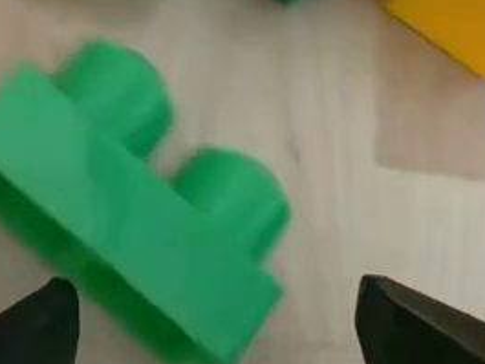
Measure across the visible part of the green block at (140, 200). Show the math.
Real size ≈ 6.3 cm
Opposite edges: (3, 81), (270, 312)
Apparent size = √((270 - 3)² + (312 - 81)²) = 353 px
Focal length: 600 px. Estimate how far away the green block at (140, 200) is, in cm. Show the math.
Distance = focal length · real size / apparent size = 600 · 6.3 / 353 = 10.7 cm
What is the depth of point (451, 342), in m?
0.076
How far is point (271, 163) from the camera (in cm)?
14.7
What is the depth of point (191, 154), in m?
0.142
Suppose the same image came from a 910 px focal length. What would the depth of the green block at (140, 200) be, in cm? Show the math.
Distance = focal length · real size / apparent size = 910 · 6.3 / 353 = 16.2 cm
